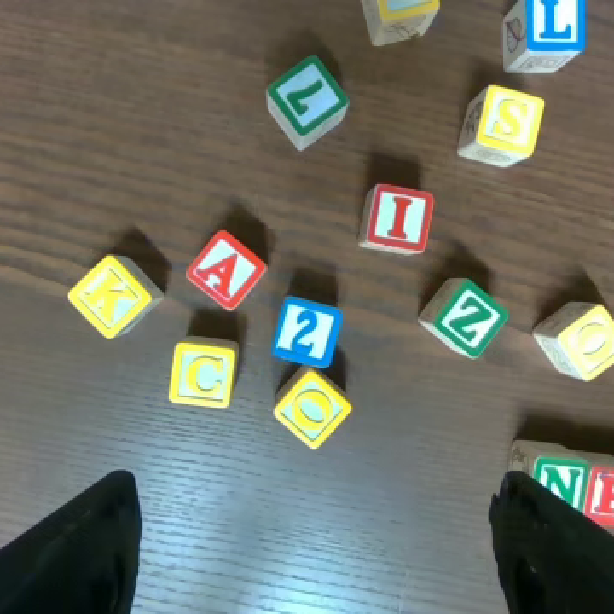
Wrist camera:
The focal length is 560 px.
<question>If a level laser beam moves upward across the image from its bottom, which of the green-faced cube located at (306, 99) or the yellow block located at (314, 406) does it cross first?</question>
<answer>the yellow block</answer>
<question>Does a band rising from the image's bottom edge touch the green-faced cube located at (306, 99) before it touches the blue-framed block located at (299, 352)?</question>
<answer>no</answer>
